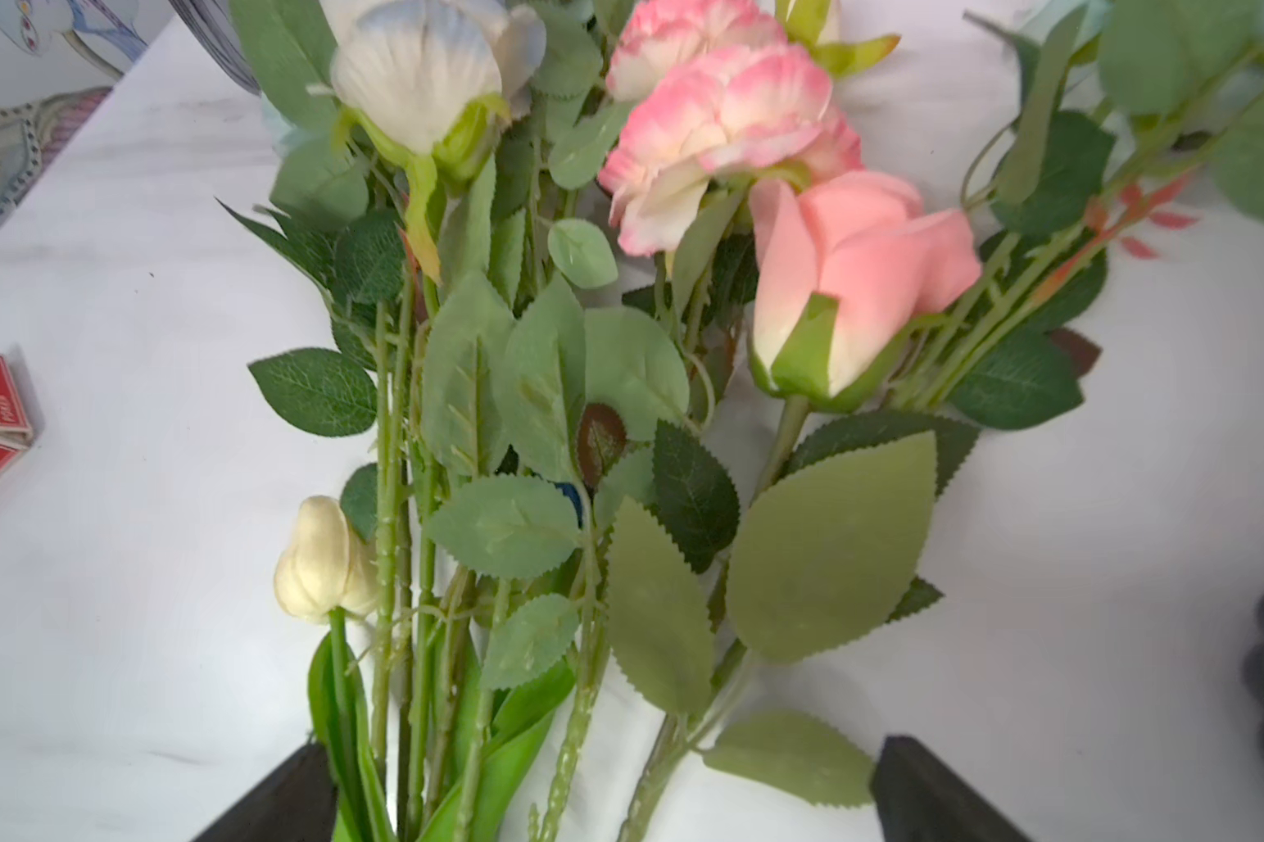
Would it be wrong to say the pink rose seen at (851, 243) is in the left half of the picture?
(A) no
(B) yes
B

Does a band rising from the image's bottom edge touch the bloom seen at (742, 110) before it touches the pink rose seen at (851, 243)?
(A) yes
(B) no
B

